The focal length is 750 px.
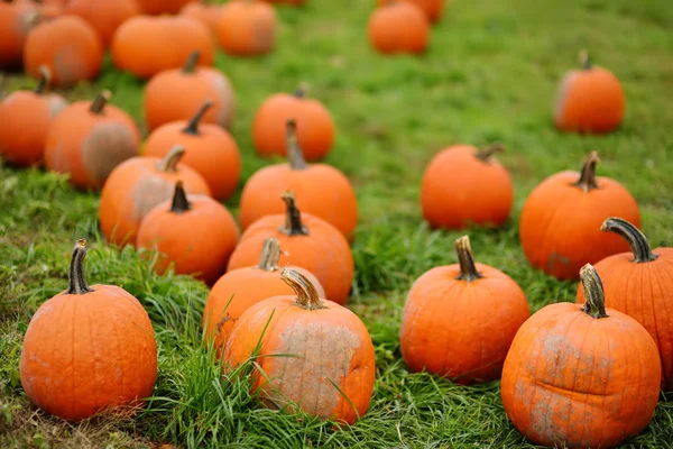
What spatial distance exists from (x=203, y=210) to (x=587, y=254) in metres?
2.38

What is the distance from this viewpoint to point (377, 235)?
5566 millimetres

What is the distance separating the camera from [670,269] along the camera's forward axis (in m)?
3.61

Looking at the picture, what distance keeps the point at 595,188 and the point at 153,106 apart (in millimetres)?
3982

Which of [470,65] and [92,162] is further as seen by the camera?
[470,65]

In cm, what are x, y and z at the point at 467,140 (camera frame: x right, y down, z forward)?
(127, -81, 734)

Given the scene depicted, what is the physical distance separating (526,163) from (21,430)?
208 inches

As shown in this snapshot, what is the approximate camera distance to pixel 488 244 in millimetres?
5477

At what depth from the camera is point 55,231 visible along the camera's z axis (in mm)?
5078

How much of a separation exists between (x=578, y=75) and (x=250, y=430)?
18.6 ft

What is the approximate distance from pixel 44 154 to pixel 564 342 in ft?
15.0

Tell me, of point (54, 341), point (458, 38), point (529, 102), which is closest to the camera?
point (54, 341)

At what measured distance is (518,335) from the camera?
342 centimetres

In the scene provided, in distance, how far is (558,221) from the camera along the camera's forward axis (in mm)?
4719

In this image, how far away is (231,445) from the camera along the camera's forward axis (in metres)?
3.00

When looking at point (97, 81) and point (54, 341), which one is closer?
point (54, 341)

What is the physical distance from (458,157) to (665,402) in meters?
2.68

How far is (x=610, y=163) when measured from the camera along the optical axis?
22.4 feet

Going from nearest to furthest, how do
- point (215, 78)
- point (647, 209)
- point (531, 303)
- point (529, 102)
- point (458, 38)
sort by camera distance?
1. point (531, 303)
2. point (647, 209)
3. point (215, 78)
4. point (529, 102)
5. point (458, 38)

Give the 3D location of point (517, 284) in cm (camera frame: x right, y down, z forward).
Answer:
(105, 35, 438)

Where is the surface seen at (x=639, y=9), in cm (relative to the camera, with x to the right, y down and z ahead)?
(433, -307, 1077)

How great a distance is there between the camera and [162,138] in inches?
228

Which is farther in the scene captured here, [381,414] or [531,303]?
[531,303]
